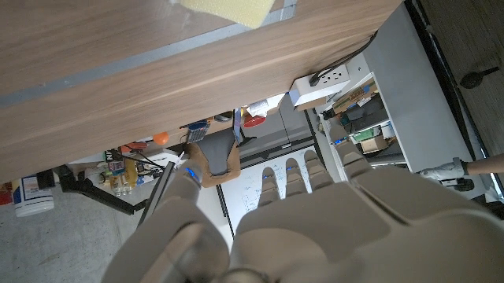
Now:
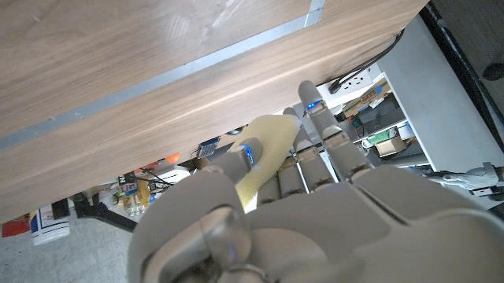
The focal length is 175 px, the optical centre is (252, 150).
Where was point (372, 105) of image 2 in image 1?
[360, 104]
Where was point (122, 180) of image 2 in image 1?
[109, 156]
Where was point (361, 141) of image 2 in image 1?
[348, 137]
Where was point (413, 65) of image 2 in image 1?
[400, 67]
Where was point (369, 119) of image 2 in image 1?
[356, 117]
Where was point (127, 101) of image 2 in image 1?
[115, 75]
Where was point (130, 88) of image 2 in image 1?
[117, 62]
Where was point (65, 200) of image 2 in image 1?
[50, 172]
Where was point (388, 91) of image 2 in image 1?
[375, 91]
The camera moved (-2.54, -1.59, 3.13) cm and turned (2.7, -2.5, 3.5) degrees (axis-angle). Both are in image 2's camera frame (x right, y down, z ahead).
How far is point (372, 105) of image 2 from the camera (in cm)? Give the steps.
Match in image 1: (360, 104)
Lens distortion: small
Corrected for the turn = (360, 104) rotated by (-2.7, 2.5, -3.5) degrees = (367, 105)
Disparity in x = 367 - 372 = -5 px, too small to triangulate
Estimated depth ~ 139.7 cm
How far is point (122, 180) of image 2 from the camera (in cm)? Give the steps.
Match in image 1: (109, 156)
Lens distortion: small
Corrected for the turn = (109, 156) rotated by (-2.7, 2.5, -3.5) degrees = (122, 172)
Disparity in y = 172 - 180 = -8 px, too small to triangulate
Estimated depth ~ 71.5 cm
